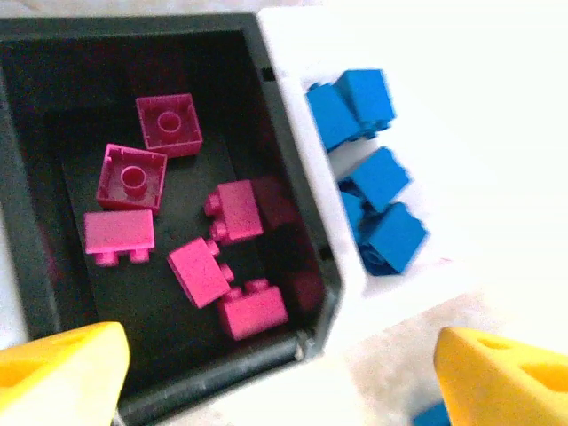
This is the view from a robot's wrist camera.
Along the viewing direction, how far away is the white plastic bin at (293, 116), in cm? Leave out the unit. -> 16.6
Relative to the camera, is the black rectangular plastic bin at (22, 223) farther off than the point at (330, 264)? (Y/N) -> N
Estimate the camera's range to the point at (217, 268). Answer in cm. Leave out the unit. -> 18.5
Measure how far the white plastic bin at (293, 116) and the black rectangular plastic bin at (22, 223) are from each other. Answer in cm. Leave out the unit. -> 11.8
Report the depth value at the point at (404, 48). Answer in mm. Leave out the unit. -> 311
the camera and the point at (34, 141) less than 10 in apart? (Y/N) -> Y
